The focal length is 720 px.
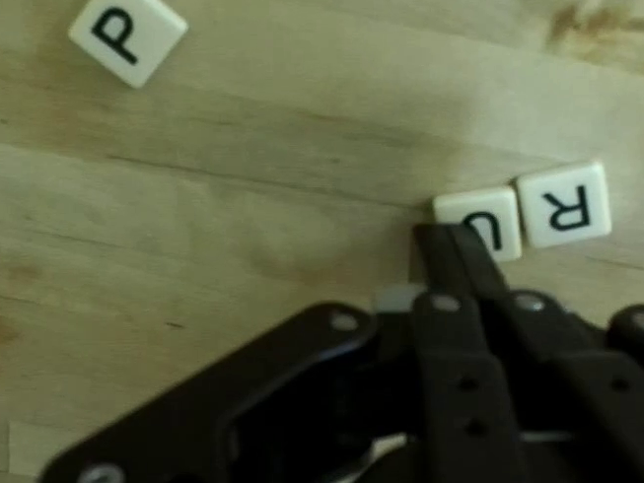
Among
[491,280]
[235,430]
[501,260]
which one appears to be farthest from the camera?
[501,260]

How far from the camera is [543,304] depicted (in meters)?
0.129

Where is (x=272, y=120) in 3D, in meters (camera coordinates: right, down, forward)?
(-0.011, -0.027, 0.162)

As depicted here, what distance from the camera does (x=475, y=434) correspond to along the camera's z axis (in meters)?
0.089

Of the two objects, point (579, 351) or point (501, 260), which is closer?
point (579, 351)

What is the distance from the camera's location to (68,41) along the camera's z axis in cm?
15.5

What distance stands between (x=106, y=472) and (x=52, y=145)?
0.102 metres

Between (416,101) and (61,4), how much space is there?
79 millimetres

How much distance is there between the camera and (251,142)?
0.542ft

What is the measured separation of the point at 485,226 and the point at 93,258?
9.9 centimetres

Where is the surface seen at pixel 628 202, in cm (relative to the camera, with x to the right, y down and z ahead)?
(7.1, -0.9, 16.8)

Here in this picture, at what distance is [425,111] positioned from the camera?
0.159 meters

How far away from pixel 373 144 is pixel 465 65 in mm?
27

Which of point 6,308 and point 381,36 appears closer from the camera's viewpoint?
point 381,36

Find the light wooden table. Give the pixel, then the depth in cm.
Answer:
(286,107), 16.0 cm

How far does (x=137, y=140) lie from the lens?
6.56 inches

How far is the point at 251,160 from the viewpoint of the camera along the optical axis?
16.8 centimetres

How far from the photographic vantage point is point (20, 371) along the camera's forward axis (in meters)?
0.208
